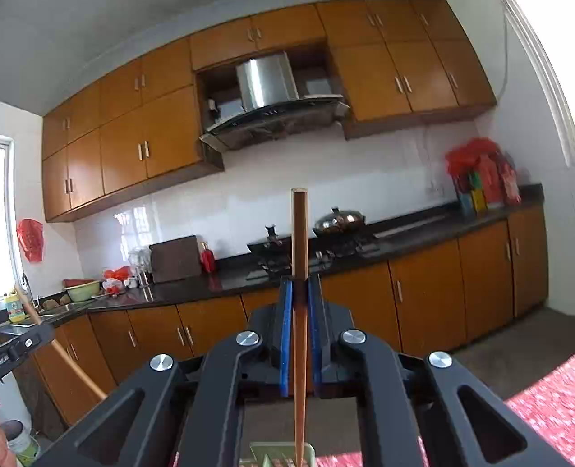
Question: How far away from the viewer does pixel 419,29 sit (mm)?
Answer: 1409 mm.

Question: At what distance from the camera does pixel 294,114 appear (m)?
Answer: 1.481 m.

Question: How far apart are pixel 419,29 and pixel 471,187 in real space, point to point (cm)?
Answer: 120.8 cm.

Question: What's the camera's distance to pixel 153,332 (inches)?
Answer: 57.0 in.

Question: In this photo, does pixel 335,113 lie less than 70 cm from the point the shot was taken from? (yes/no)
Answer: No.

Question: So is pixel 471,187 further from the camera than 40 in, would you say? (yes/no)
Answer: Yes.

